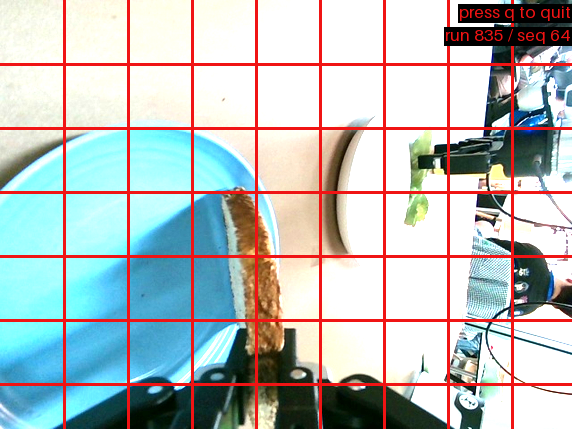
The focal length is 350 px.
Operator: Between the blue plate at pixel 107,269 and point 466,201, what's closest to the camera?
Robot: blue plate at pixel 107,269
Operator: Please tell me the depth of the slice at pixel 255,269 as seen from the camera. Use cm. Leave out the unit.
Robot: 13.5
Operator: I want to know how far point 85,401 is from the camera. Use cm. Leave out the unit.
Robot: 18.3
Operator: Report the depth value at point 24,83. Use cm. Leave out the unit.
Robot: 15.7
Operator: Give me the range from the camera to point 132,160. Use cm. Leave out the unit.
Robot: 19.4
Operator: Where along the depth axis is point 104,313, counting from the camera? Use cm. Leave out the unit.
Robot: 19.0
